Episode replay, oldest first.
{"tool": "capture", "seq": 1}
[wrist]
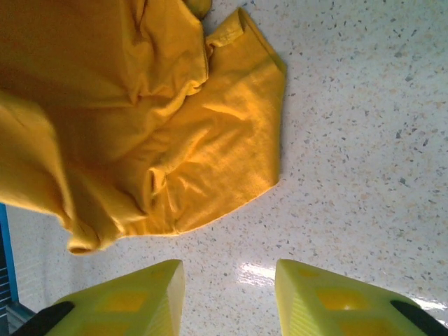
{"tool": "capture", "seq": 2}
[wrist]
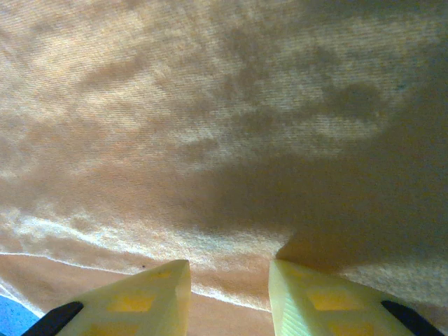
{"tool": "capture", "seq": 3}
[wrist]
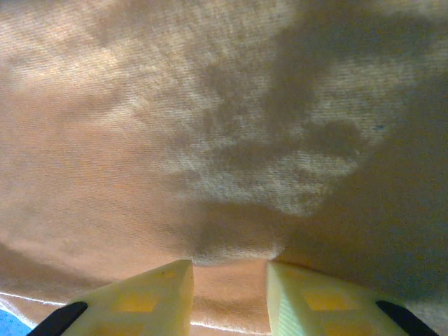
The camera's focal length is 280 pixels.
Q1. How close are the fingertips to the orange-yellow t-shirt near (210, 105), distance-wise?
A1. 0.056 m

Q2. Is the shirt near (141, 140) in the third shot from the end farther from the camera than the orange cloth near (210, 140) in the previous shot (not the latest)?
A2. yes

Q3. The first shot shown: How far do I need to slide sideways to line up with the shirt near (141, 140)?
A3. 0.093 m to the left

